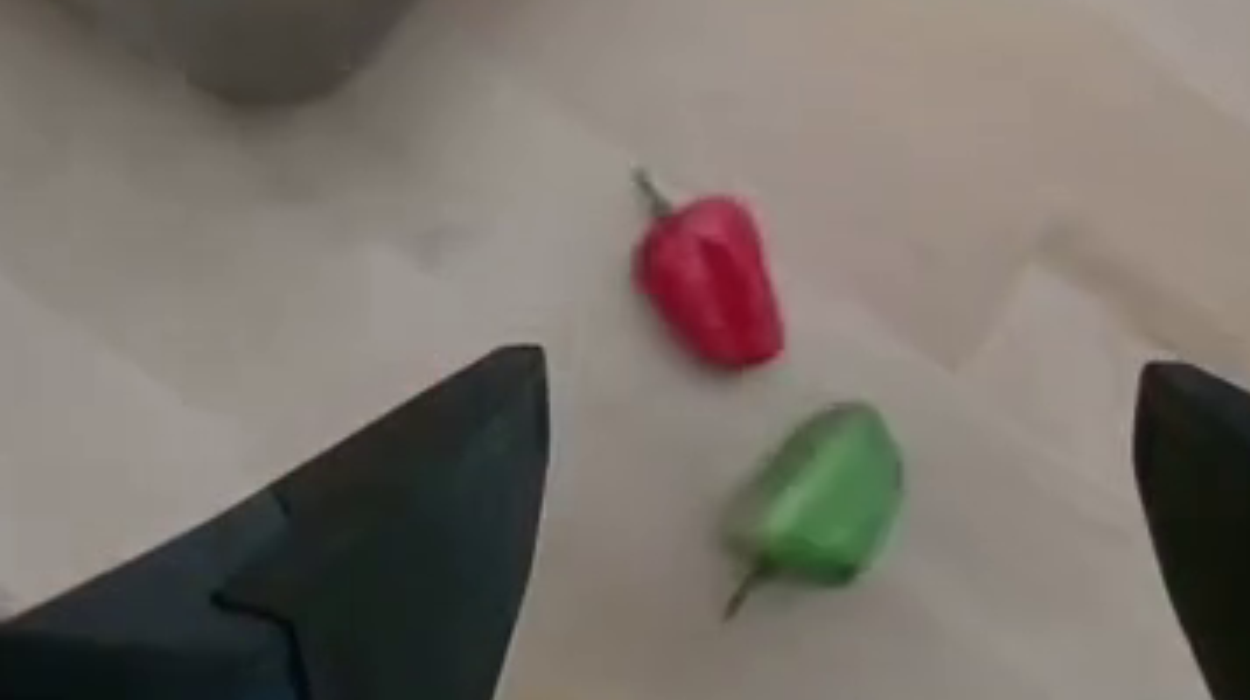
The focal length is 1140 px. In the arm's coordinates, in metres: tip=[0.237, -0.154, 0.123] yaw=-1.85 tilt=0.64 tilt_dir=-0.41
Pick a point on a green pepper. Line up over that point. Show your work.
Green pepper: pixel (817, 495)
Going straight down, the gripper lands at: (732, 464)
Gap right in the picture ≈ 0.014 m
Gap up in the picture ≈ -0.006 m
Picture right, in the arm's axes = (cos(yaw), sin(yaw)) = (cos(-1.85), sin(-1.85)) = (-0.276, -0.961)
Picture up, in the arm's axes = (-sin(yaw), cos(yaw)) = (0.961, -0.276)
Move = gap right · picture right + gap up · picture up = 0.014 · (-0.276, -0.961) + (-0.006) · (0.961, -0.276) = (-0.010, -0.012) m
Target = tip + move = (0.237, -0.154) + (-0.010, -0.012) = (0.227, -0.166) m
Distance to move = √((-0.010)² + (-0.012)²) = 0.016 m
Already lined up (within 0.02 m)? 0.016 < 0.02, so yes
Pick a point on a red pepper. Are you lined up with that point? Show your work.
Red pepper: pixel (712, 278)
Going straight down, the gripper lands at: (732, 464)
Gap right in the picture ≈ -0.006 m
Gap up in the picture ≈ 0.037 m
Picture right, in the arm's axes = (cos(yaw), sin(yaw)) = (cos(-1.85), sin(-1.85)) = (-0.276, -0.961)
Picture up, in the arm's axes = (-sin(yaw), cos(yaw)) = (0.961, -0.276)
Move = gap right · picture right + gap up · picture up = -0.006 · (-0.276, -0.961) + 0.037 · (0.961, -0.276) = (0.037, -0.004) m
Target = tip + move = (0.237, -0.154) + (0.037, -0.004) = (0.274, -0.158) m
Distance to move = √(0.037² + (-0.004)²) = 0.037 m
Lined up (within 0.02 m)? 0.037 ≥ 0.02, so no
